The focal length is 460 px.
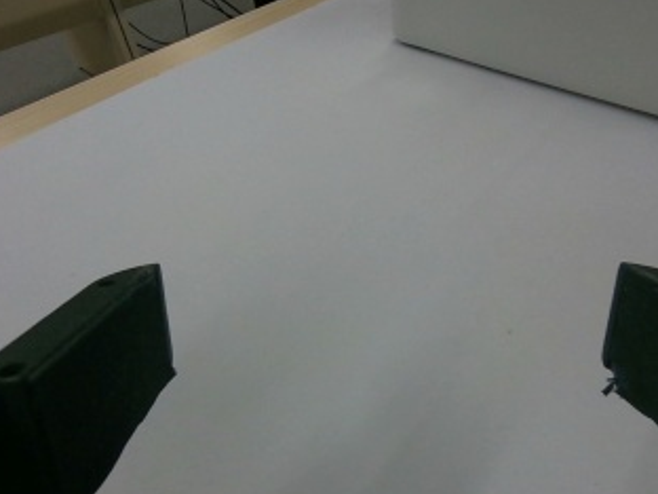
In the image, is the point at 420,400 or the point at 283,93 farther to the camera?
the point at 283,93

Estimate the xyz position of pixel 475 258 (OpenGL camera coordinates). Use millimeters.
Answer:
(77, -6, -236)

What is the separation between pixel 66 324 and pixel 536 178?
10.76 inches

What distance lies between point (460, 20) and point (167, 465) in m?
0.36

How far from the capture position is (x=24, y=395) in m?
0.06

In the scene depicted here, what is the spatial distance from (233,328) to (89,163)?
178mm

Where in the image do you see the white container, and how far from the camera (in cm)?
(578, 47), 31.1 cm

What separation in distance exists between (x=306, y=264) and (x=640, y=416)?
0.16 meters

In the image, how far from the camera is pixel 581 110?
12.87 inches

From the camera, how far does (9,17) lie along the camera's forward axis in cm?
134.2

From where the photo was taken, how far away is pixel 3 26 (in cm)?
134.0

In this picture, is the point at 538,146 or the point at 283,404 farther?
the point at 538,146

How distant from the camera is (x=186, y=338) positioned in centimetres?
21.2

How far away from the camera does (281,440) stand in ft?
0.58

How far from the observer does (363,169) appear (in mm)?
295

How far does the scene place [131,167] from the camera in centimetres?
30.8

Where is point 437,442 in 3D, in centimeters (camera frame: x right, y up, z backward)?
(4.2, -7.5, -17.3)

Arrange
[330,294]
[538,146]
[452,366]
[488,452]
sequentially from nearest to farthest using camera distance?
[488,452] → [452,366] → [330,294] → [538,146]
